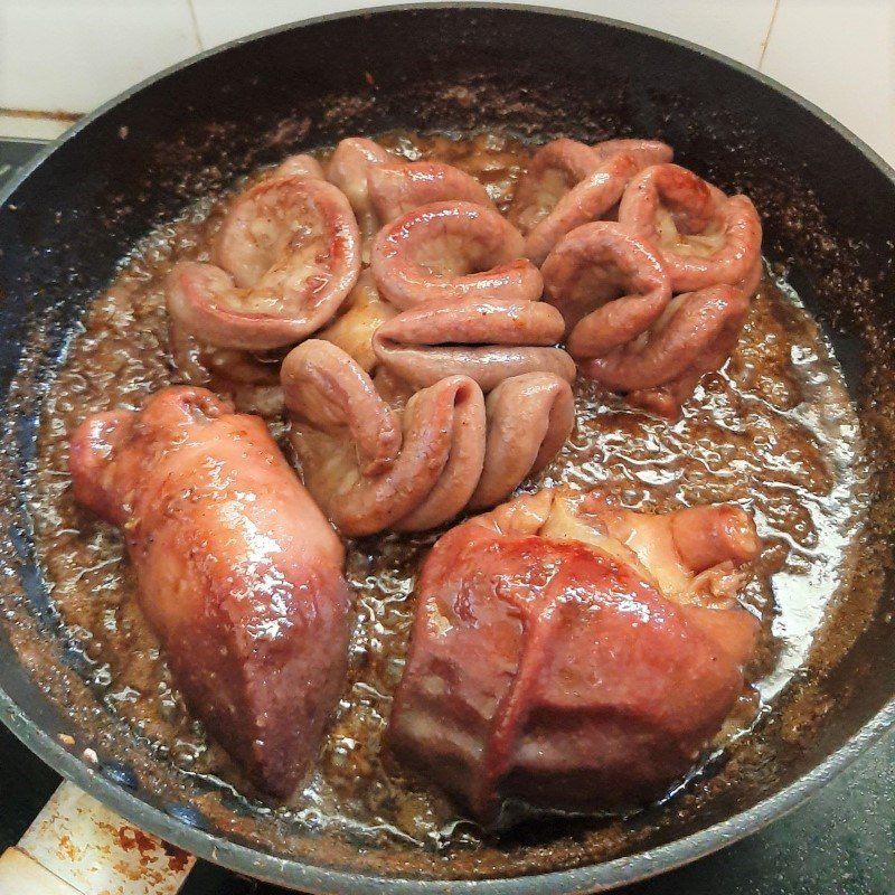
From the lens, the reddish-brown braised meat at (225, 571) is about 0.350 metres away.
